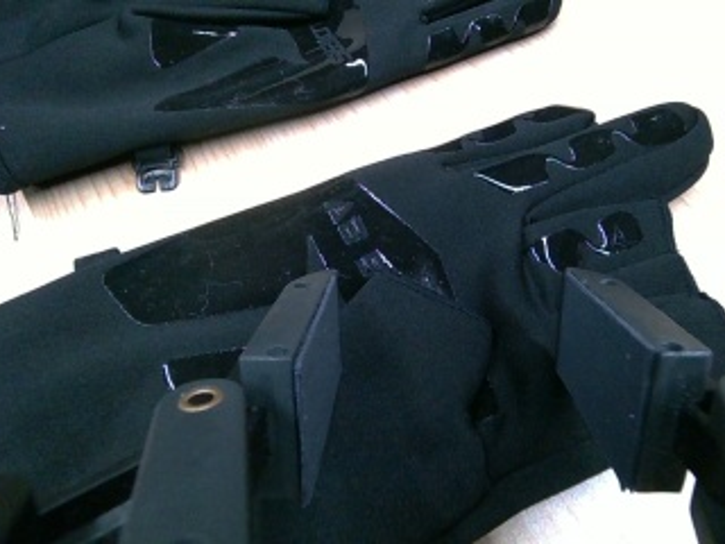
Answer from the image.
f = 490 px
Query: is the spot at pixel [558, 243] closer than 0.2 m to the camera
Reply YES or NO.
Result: YES.
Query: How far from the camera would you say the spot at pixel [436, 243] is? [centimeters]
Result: 11.3 cm.
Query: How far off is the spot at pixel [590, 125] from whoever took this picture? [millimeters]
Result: 146 mm.
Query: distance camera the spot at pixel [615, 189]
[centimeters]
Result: 13.5 cm.
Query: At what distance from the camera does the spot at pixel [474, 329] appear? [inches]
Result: 4.0 in.
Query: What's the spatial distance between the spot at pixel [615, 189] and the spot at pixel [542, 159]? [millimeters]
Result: 22 mm.
